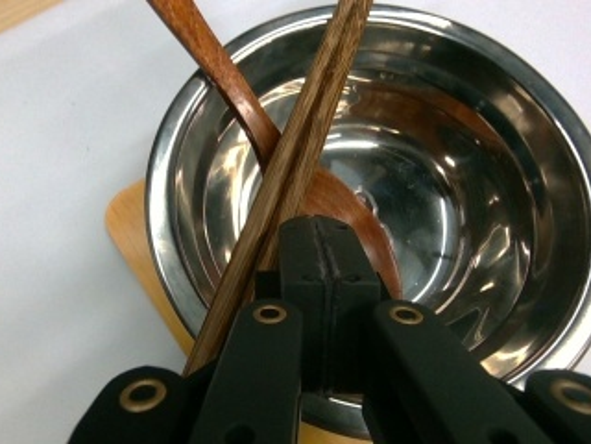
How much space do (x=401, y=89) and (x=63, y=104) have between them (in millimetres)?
151

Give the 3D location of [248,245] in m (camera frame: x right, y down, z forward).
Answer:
(-0.012, 0.006, 0.100)

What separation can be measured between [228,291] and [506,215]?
0.342 feet

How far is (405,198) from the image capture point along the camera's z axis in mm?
166

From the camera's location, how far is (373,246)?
13.3 centimetres

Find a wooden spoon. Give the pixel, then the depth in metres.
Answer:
(207, 56), 0.122 metres

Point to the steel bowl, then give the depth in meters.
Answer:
(523,185), 0.140 meters

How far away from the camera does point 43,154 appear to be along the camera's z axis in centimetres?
17.3

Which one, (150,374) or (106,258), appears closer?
(150,374)

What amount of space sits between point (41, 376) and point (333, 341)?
12.3cm

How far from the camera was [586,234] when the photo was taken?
120mm

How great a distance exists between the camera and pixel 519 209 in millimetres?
140

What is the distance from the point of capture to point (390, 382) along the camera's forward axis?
6.5cm

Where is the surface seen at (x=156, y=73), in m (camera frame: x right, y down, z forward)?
(-0.067, -0.072, 0.190)

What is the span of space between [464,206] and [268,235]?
0.294 feet

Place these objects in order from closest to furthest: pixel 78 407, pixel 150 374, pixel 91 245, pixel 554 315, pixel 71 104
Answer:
pixel 150 374 < pixel 554 315 < pixel 78 407 < pixel 91 245 < pixel 71 104

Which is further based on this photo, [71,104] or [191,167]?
[71,104]

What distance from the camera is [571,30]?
0.213m

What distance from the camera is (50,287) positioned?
0.153 metres
